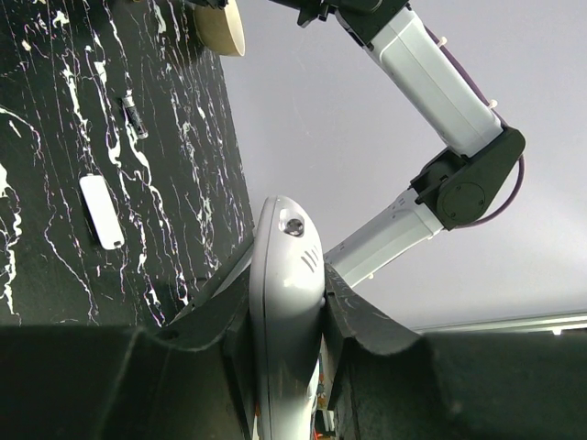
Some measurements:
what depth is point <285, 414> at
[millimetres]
105
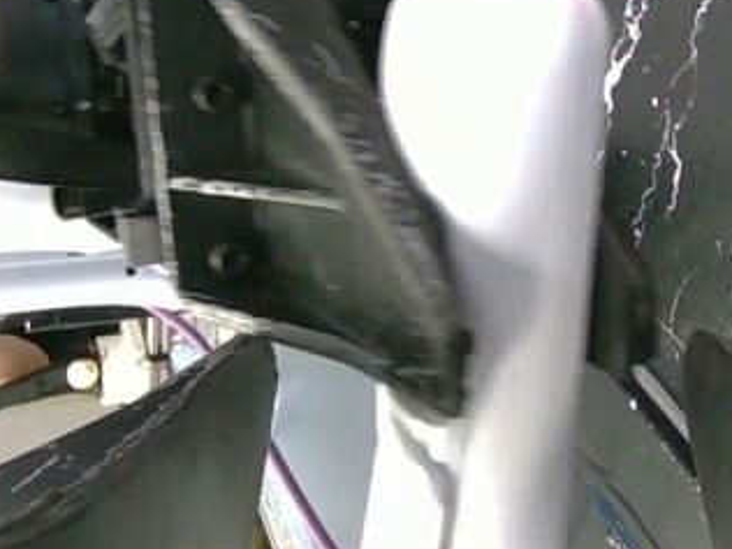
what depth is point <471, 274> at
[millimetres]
118
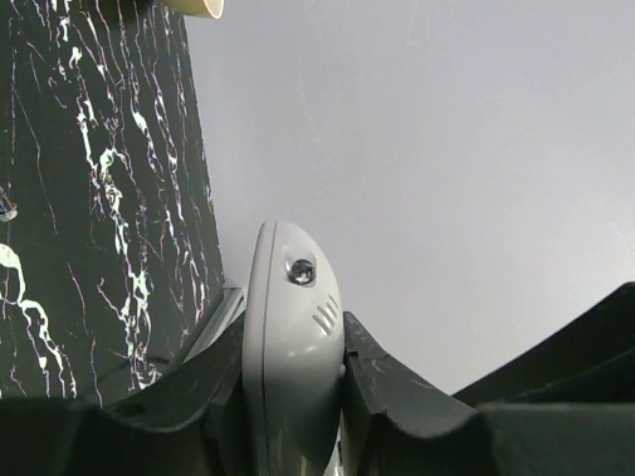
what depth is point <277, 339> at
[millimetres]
91
